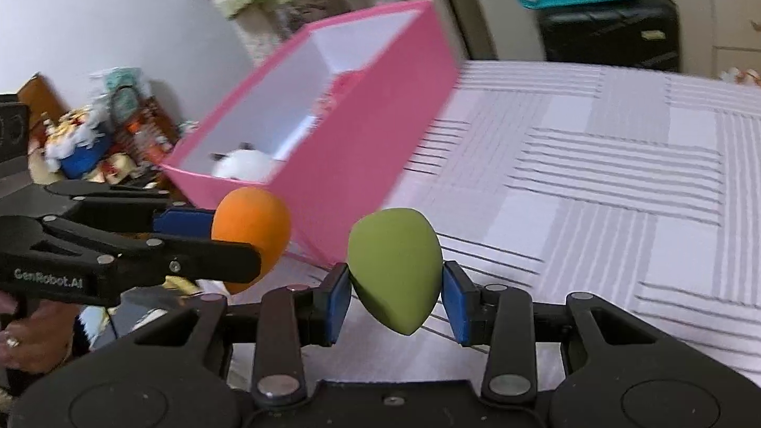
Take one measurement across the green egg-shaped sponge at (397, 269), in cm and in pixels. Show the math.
True span ≈ 4.9 cm
Opposite edges: (383, 209), (412, 332)
Span in the image = √((412 - 383)² + (332 - 209)²) = 126 px
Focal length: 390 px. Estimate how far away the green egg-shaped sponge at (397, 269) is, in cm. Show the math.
Distance = focal length × true span / span in the image = 390 × 4.9 / 126 = 15.2 cm
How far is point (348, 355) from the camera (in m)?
0.249
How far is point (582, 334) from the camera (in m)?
0.073
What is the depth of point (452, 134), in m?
0.380
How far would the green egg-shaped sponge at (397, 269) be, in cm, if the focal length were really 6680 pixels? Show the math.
Distance = focal length × true span / span in the image = 6680 × 4.9 / 126 = 259.8 cm
